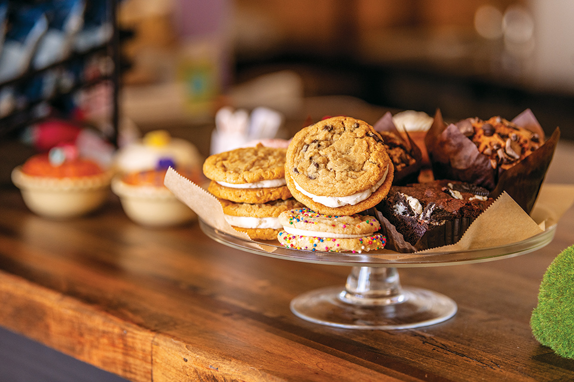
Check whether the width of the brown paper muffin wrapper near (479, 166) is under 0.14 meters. Yes
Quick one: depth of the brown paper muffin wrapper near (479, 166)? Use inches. About 30.1 inches
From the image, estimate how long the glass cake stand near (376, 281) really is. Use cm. About 29.0 centimeters
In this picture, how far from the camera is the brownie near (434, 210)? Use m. About 0.715 meters
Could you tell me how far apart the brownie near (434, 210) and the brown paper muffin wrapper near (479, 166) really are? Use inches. About 3.0 inches
